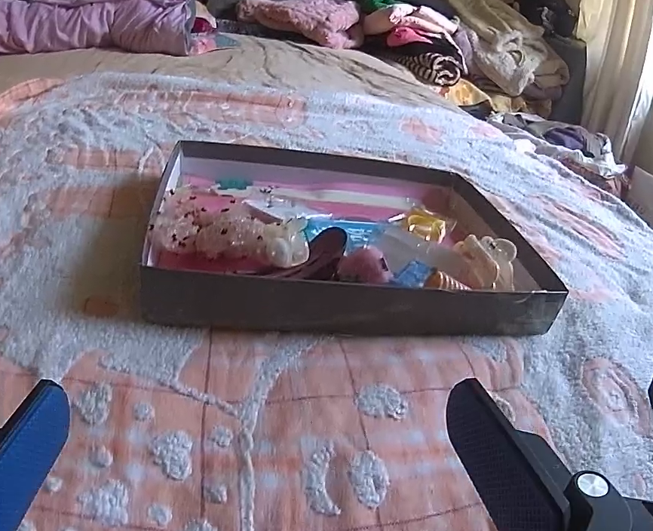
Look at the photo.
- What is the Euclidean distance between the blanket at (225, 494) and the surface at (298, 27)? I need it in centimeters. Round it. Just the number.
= 170
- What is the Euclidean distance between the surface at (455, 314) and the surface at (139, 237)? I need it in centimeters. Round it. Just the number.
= 23
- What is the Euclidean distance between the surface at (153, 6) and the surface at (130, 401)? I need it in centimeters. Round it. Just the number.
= 124
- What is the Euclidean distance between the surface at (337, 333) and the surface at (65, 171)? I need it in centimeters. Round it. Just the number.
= 32
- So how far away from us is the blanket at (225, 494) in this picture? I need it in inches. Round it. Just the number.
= 7
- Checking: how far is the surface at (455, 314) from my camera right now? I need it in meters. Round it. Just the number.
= 0.30
